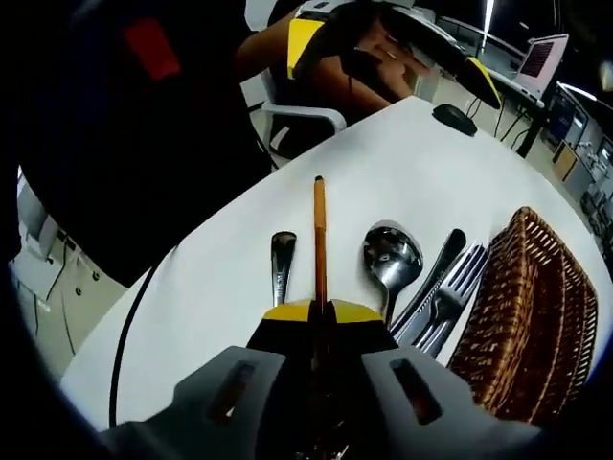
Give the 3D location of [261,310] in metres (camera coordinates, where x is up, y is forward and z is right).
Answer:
(-0.062, 0.117, -0.036)

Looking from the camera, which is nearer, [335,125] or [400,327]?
[400,327]

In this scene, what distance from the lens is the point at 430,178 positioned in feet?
0.665

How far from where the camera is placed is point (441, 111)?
12.23 inches

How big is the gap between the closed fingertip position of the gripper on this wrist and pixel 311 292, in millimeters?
16

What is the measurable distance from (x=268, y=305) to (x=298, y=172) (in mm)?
130

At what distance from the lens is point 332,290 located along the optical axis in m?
0.128

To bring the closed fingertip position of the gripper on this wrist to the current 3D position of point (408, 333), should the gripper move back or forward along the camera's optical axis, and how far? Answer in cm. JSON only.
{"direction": "back", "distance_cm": 2.3}

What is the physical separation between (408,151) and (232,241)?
227 millimetres

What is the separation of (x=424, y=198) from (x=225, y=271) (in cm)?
19.0

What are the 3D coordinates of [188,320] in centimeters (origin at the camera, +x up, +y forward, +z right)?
(-7.4, 10.6, -9.0)

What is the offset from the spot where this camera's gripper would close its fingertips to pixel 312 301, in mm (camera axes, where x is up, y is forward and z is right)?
(4, -16, -14)

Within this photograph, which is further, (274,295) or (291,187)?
(291,187)

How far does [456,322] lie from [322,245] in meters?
0.117

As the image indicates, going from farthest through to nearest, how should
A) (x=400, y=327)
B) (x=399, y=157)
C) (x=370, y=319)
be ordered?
(x=399, y=157)
(x=400, y=327)
(x=370, y=319)

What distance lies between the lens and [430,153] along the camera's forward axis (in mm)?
236

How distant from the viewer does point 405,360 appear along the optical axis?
0.051 metres

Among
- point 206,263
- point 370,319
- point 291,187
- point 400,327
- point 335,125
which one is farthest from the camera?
point 335,125

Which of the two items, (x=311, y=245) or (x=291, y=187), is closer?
(x=311, y=245)

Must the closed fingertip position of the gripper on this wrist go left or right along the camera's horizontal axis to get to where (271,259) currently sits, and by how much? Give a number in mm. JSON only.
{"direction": "left", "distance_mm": 44}

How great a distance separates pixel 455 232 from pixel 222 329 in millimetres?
203

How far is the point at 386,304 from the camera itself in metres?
0.121

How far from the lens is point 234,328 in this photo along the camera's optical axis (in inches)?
4.24

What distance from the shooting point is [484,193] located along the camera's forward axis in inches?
7.61

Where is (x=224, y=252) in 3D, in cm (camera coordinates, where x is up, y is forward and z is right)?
(-2.9, 14.3, -7.1)

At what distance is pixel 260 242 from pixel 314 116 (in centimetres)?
42.4

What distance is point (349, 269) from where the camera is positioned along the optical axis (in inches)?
5.41
